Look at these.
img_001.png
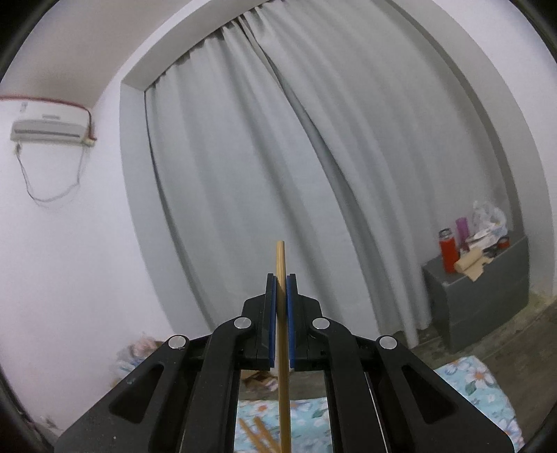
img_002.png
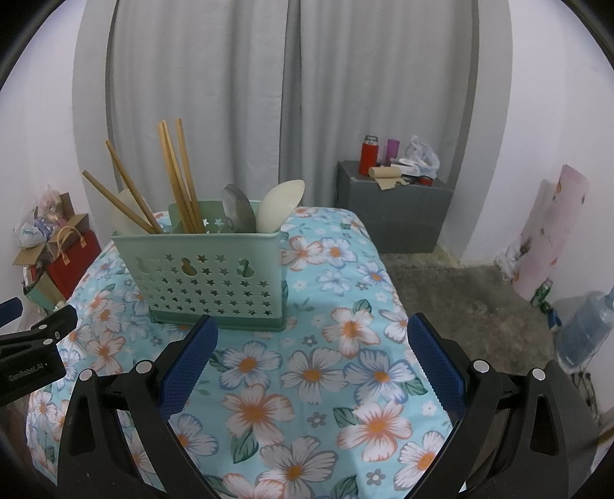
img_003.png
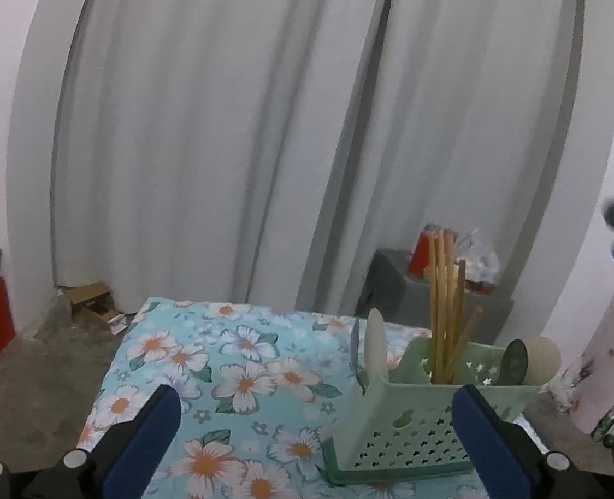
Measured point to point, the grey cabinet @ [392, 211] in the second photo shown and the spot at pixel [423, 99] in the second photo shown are 621 mm apart.
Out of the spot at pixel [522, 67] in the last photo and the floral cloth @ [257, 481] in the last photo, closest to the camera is the floral cloth @ [257, 481] in the last photo.
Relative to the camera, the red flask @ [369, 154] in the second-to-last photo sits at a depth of 1041 mm.
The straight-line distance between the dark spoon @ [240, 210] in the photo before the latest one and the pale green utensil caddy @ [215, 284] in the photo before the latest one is 83 mm.
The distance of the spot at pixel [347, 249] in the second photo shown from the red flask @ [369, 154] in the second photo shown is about 845 mm.
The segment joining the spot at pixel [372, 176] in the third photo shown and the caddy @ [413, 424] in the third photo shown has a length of 939 mm.
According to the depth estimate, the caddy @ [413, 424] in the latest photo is 235 mm from the camera.
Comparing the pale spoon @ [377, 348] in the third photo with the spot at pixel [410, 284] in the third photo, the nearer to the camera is the pale spoon @ [377, 348] in the third photo.
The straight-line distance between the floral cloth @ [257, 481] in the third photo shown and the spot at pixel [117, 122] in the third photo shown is 1173 mm.
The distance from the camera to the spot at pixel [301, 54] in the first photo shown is 789 mm.
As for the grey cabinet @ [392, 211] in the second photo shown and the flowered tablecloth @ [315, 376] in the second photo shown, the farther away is the grey cabinet.
